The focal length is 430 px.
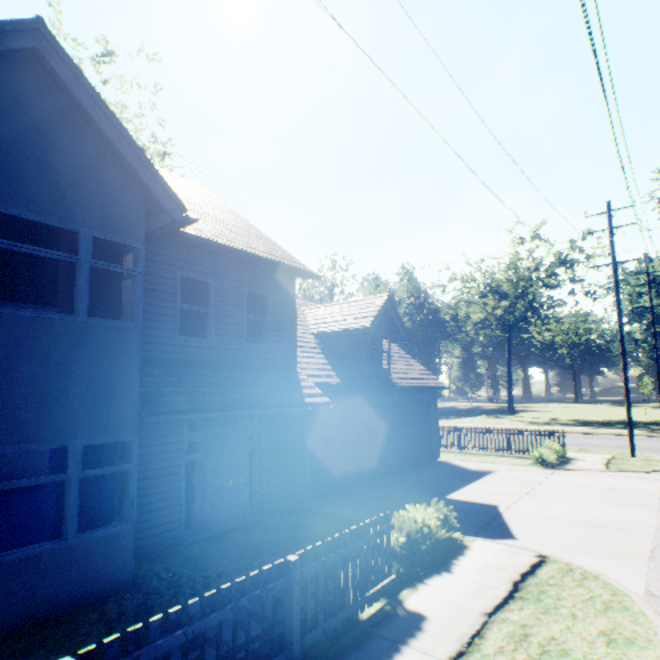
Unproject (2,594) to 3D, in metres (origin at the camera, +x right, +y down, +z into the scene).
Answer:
(-4.55, 3.67, 5.75)

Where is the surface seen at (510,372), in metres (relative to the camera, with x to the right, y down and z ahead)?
(21.15, 5.13, 50.41)

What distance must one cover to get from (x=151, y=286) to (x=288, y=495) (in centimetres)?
680

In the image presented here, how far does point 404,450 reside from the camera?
1757 cm

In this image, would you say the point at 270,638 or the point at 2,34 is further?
the point at 2,34

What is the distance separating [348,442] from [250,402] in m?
5.90

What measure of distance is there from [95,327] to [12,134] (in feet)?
10.3

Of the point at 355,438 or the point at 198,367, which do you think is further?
the point at 355,438

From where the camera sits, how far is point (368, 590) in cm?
626

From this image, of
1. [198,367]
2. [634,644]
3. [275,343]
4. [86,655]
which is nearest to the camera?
[86,655]

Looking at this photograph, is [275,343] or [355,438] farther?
[355,438]

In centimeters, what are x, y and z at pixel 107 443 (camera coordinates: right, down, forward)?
(-395, 202, 744)

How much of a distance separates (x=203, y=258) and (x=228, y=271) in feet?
2.62

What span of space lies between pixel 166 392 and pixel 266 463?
413 centimetres

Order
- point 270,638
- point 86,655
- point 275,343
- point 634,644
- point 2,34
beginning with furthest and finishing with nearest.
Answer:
point 275,343, point 2,34, point 634,644, point 270,638, point 86,655

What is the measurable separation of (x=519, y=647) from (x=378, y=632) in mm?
1733

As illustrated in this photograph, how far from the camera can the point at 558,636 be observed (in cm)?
538

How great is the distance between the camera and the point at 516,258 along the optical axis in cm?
4869

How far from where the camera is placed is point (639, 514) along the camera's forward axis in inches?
423

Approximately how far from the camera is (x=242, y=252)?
1092cm

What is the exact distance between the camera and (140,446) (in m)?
8.70

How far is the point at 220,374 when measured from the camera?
33.1 feet

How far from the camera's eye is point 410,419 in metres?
18.2
